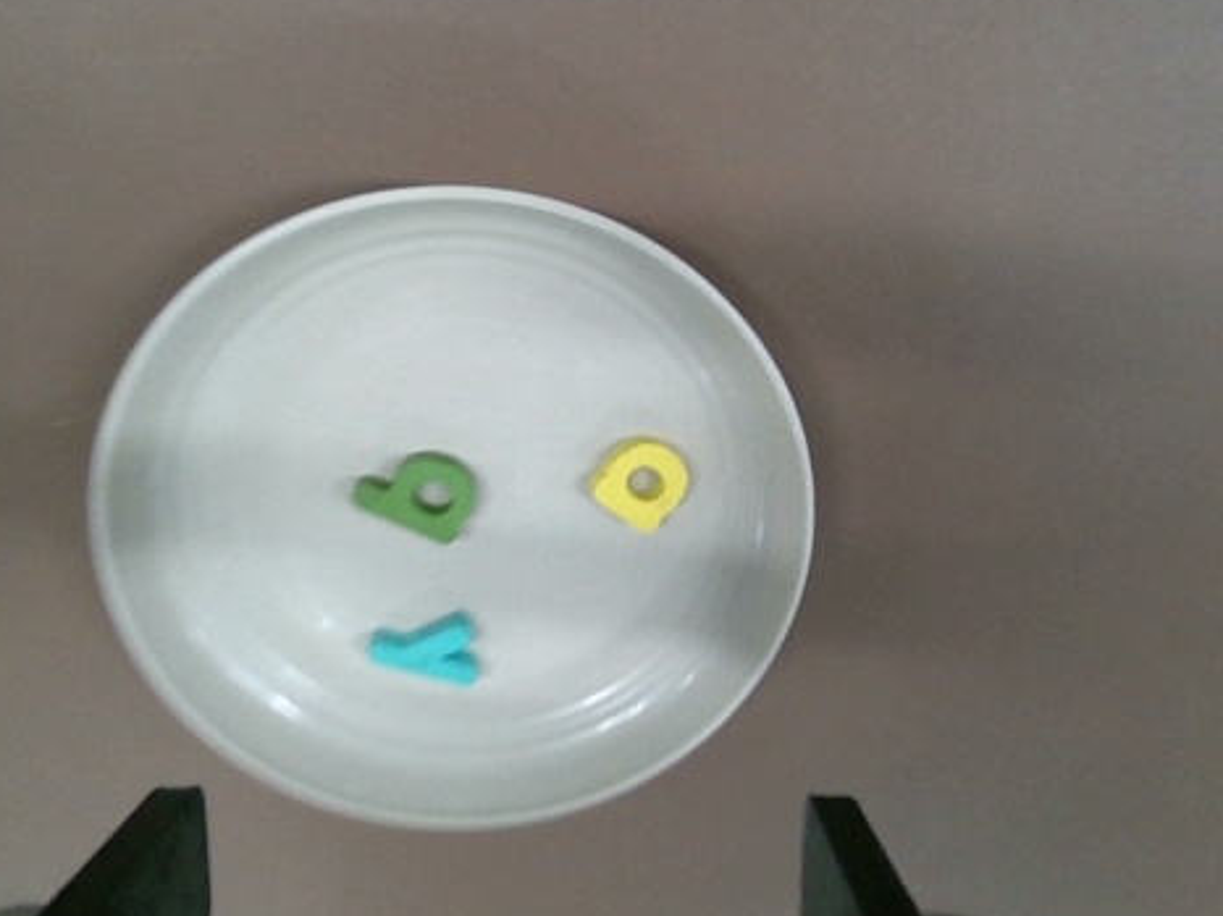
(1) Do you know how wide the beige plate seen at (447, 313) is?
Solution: approx. 7.8 inches
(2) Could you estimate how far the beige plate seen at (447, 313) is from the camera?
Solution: approx. 11.0 inches
